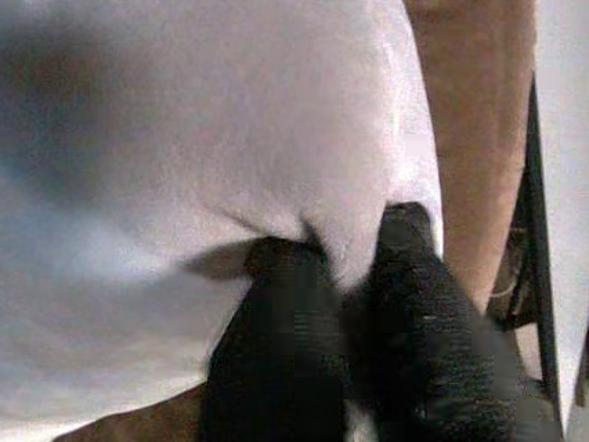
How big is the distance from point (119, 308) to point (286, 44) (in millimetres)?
63

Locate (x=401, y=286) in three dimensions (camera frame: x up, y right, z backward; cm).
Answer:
(-0.8, 1.3, -7.1)

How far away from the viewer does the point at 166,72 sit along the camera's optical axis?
86 mm

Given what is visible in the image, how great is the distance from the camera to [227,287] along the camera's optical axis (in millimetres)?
96

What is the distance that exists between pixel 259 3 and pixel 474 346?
0.06m

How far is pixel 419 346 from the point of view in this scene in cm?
6.4

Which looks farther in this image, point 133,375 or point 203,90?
point 133,375

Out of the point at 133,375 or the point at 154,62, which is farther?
the point at 133,375

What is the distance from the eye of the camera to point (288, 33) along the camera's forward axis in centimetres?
8.0

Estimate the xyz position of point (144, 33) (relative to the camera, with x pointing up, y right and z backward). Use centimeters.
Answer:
(3.0, -2.4, -8.8)

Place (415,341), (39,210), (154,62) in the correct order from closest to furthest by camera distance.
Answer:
(415,341)
(154,62)
(39,210)

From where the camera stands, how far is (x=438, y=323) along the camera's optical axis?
0.215ft

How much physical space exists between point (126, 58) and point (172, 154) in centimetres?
1.8

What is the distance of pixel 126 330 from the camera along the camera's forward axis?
11.8 centimetres

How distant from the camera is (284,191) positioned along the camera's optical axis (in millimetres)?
79

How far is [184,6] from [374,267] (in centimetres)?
4.9

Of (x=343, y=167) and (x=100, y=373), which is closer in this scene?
(x=343, y=167)

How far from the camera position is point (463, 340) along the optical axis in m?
0.06

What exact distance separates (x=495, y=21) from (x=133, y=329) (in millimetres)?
405

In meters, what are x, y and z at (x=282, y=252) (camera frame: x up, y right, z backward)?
(-0.004, -0.002, -0.079)

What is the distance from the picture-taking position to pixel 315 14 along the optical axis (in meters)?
0.08

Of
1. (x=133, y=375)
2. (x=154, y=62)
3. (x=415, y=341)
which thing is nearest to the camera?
(x=415, y=341)

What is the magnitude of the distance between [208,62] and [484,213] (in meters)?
0.44
